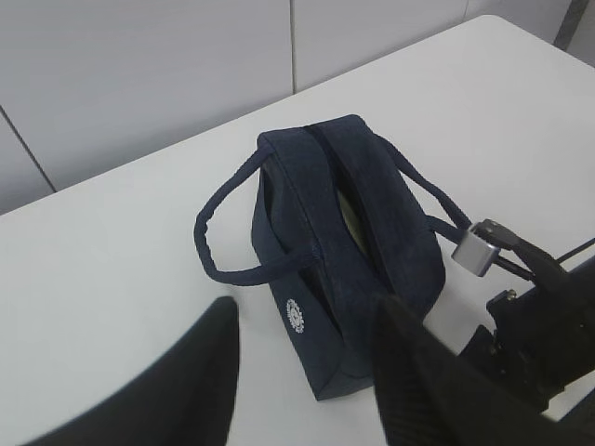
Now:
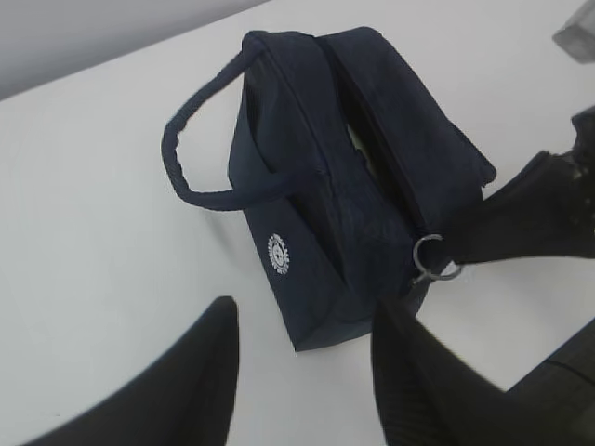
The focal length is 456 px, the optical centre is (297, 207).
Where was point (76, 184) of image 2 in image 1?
[120, 266]
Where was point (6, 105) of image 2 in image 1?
[62, 198]
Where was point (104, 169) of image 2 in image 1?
[144, 252]
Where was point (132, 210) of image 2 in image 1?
[168, 288]
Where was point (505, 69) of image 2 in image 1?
[498, 152]
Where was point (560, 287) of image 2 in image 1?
hidden
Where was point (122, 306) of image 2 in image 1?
hidden
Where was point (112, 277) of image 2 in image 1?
[150, 350]
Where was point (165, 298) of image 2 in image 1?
hidden
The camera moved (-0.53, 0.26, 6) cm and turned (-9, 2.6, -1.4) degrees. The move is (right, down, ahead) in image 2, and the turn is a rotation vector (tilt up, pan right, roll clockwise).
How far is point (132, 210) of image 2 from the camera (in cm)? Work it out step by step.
Match in image 1: (168, 288)
Lens distortion: small
Corrected for the turn = (168, 288) rotated by (9, -2.6, 1.4) degrees = (146, 213)
Shift in x = 146 - 132 = 14 px
Pixels from centre = 146 - 297 = -151 px
Depth = (focal length × move right - pixels from centre × move ahead) / shift = (456 × (-0.53) - (-151) × 6) / 14 = (-241.68 - (-906)) / 14 = 664.32 / 14 = 47.5 cm
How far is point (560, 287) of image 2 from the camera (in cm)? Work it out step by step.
Match in image 1: hidden, so can't triangulate
Depth by eye ≈ 45.3 cm
